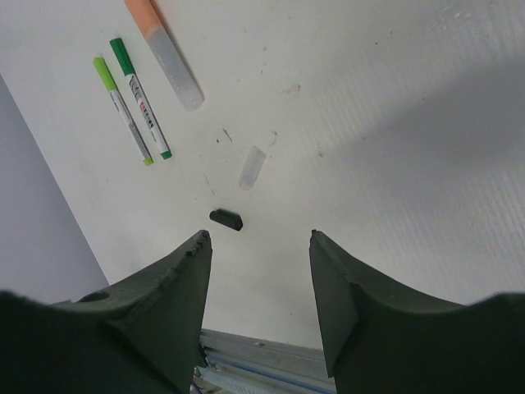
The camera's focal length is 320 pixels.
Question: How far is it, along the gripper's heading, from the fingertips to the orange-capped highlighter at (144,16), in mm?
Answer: 223 mm

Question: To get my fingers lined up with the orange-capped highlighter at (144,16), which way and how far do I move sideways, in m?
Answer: Left: 0.105 m

